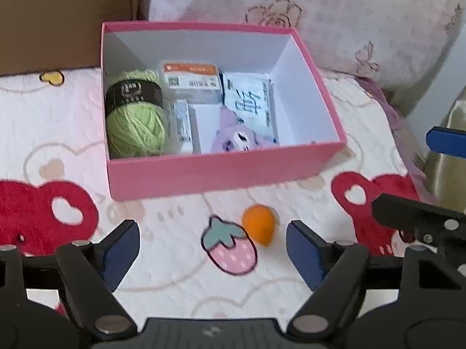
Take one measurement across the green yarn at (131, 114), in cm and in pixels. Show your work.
Physical size ≈ 7.3 cm
Edge pixels: (105, 117), (164, 112)
Apparent size = √((164 - 105)² + (117 - 112)²) = 59 px
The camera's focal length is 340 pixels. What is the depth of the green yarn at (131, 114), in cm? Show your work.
Depth = focal length × physical size / apparent size = 340 × 7.3 / 59 = 42.1 cm
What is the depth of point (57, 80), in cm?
47.1
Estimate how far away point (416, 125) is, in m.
0.91
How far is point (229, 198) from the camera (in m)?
0.46
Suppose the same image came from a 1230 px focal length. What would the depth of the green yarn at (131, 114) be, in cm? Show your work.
Depth = focal length × physical size / apparent size = 1230 × 7.3 / 59 = 152.2 cm
